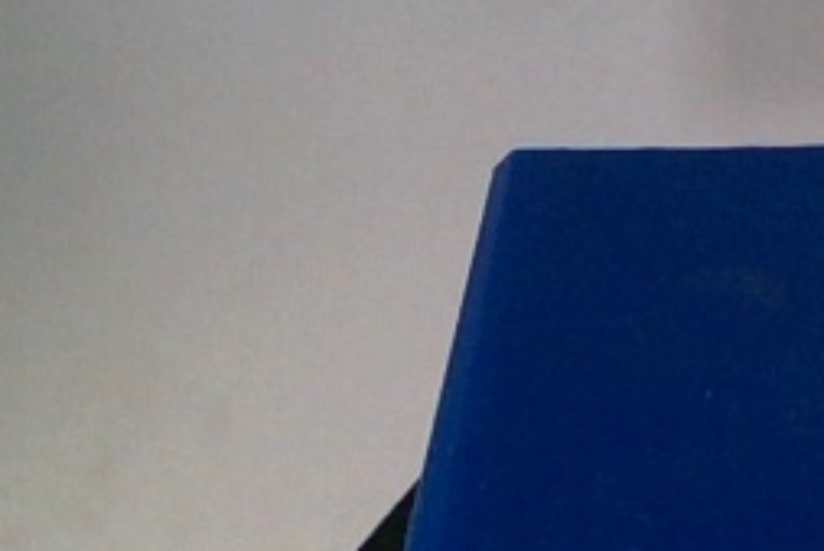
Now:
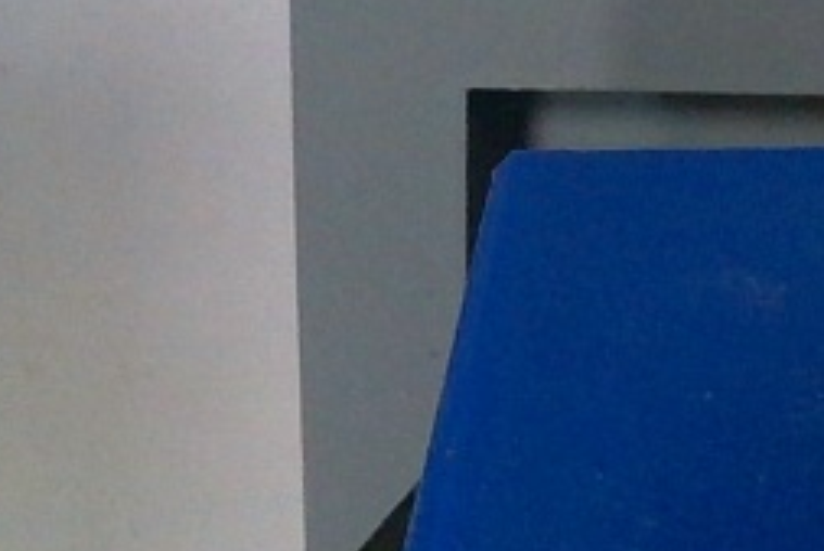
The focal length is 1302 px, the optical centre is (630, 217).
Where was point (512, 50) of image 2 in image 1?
out of view
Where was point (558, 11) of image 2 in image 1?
out of view
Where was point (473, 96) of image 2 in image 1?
out of view
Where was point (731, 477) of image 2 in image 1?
on the gripper
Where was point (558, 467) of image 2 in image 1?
on the gripper
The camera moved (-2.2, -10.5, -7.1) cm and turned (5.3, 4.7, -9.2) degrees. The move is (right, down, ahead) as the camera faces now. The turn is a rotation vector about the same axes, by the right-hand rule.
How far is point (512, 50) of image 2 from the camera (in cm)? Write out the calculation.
Match in image 1: out of view, so can't triangulate
Estimated depth ≈ 14.2 cm
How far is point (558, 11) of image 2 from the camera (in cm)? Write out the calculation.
Match in image 1: out of view, so can't triangulate
Estimated depth ≈ 14.1 cm
